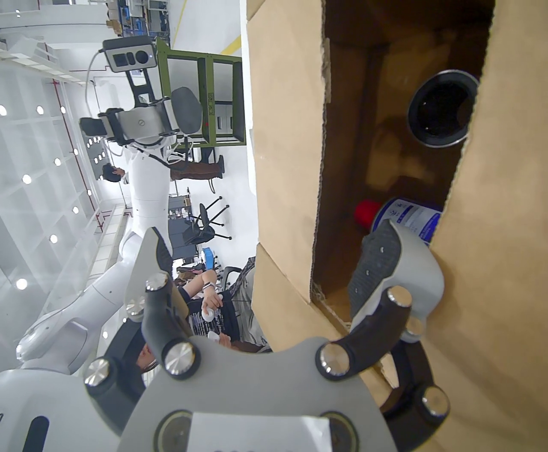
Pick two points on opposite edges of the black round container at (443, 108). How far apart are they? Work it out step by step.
Actual size ~ 5.7 cm
Edge pixels: (431, 147), (450, 70)
Apparent size = sqrt((450 - 431)**2 + (147 - 70)**2) = 79 px
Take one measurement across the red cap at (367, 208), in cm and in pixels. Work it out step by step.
Actual size ~ 3.3 cm
Edge pixels: (360, 224), (372, 199)
Apparent size = sqrt((372 - 360)**2 + (224 - 199)**2) = 28 px
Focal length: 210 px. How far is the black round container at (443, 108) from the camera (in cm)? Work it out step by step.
Distance = focal length * actual size / apparent size = 210 * 5.7 / 79 = 15.2 cm
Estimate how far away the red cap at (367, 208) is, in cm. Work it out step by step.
Distance = focal length * actual size / apparent size = 210 * 3.3 / 28 = 24.8 cm
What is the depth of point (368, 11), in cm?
14.2
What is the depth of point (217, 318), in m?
1.060
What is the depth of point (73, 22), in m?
3.679
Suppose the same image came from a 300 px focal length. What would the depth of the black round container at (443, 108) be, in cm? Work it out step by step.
Distance = focal length * actual size / apparent size = 300 * 5.7 / 79 = 21.6 cm
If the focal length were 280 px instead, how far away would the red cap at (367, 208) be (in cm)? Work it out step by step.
Distance = focal length * actual size / apparent size = 280 * 3.3 / 28 = 33.0 cm
